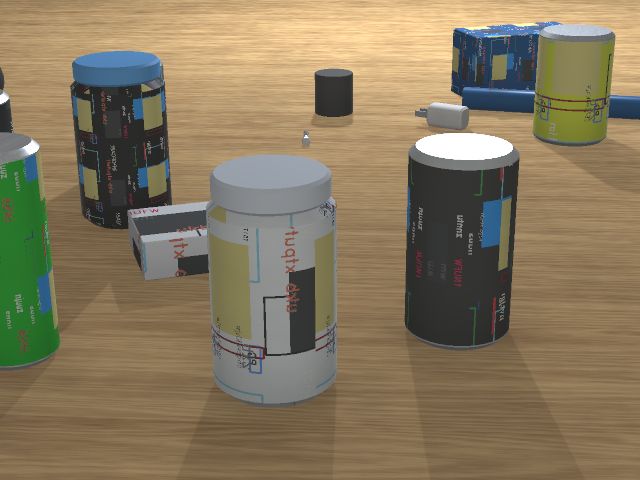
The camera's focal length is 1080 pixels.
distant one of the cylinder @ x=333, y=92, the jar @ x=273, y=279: cylinder
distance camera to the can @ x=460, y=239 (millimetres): 631
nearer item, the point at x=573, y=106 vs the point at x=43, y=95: point at x=573, y=106
